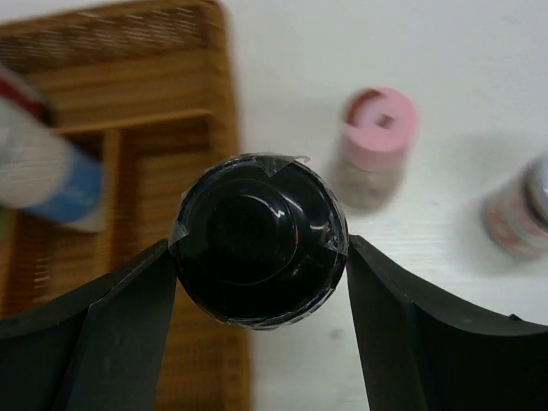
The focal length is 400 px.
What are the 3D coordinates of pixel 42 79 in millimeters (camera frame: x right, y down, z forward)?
(-245, -134, 410)

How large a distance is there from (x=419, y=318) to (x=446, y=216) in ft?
0.921

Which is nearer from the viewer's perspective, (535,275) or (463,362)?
(463,362)

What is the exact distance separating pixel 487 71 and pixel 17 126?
15.17 inches

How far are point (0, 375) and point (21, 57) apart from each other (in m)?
0.442

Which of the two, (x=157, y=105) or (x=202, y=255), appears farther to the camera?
(x=157, y=105)

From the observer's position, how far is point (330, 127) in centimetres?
36.4

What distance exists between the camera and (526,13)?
37.6cm

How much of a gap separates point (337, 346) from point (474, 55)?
0.297 meters

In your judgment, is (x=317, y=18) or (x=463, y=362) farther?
(x=317, y=18)

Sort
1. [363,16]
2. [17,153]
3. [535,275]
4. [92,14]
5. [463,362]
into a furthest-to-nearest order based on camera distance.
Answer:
[363,16] > [92,14] > [535,275] > [17,153] > [463,362]

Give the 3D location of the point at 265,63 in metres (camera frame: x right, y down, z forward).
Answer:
(-0.009, -0.144, 0.394)

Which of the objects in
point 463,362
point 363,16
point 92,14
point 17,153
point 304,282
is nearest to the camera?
point 463,362

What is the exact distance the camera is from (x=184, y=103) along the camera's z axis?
381 millimetres

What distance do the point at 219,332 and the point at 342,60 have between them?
277mm

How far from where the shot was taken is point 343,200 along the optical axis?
0.343m

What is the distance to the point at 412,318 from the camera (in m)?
0.075

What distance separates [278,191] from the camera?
13.2cm

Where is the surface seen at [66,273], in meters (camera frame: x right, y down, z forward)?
(-0.182, 0.060, 0.344)

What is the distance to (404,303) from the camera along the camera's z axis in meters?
0.082

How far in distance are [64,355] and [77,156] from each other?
0.843 ft

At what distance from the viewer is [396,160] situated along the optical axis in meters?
0.250

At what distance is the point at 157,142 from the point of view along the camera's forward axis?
1.151 feet
